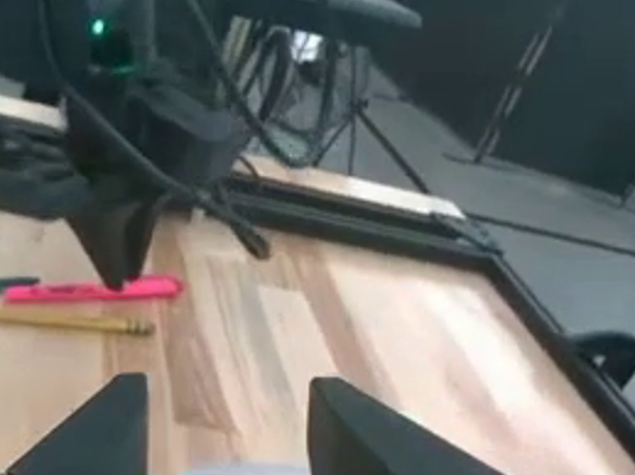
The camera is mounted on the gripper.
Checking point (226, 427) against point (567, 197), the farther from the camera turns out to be point (567, 197).
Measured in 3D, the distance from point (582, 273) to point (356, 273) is 2.98 m.
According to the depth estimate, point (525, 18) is 4.16 m from the camera.
